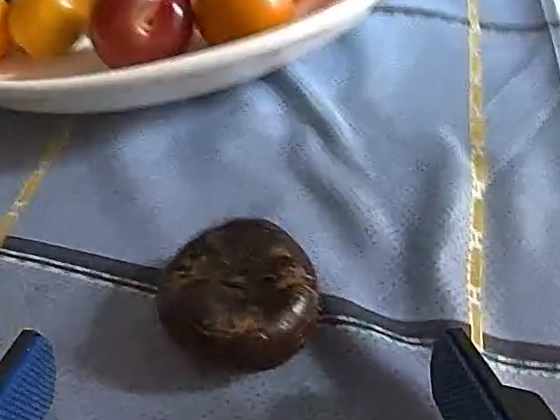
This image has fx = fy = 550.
Give me the width of the dark round fruit seen at column 239, row 300, please.
-> 0.04 m.
hey which is further back, the wide white ceramic bowl or the dark round fruit seen at column 239, row 300
[1] the dark round fruit
[2] the wide white ceramic bowl
-> [2] the wide white ceramic bowl
how far between the wide white ceramic bowl seen at column 74, row 81 and the dark round fruit seen at column 239, row 300
[1] 0.09 m
[2] 0.05 m
-> [1] 0.09 m
